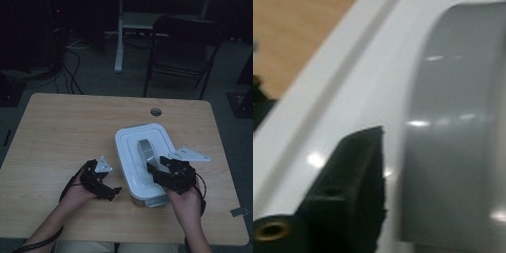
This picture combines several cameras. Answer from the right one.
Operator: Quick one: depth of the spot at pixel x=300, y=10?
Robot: 47.9 cm
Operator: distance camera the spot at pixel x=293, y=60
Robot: 41.6 cm
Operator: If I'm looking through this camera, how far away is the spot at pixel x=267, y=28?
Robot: 46.6 cm
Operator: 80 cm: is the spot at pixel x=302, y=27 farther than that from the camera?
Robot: no
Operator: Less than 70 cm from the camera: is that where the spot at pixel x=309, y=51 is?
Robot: yes
